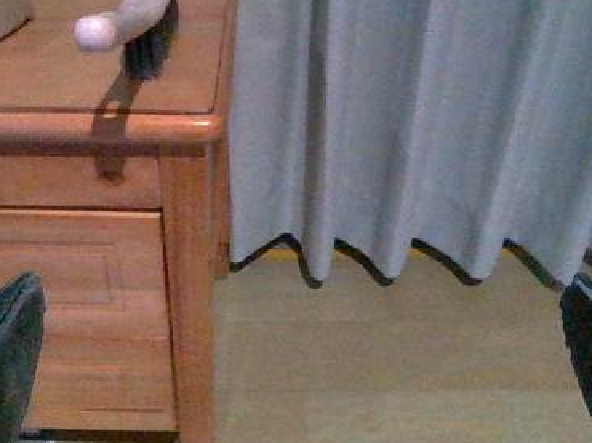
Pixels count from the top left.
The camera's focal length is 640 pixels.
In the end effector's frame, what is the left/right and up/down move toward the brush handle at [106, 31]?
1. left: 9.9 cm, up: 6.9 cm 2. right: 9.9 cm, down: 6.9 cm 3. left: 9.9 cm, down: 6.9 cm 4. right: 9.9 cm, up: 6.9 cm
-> 3
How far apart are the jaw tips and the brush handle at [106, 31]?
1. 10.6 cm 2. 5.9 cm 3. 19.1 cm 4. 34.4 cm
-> 4
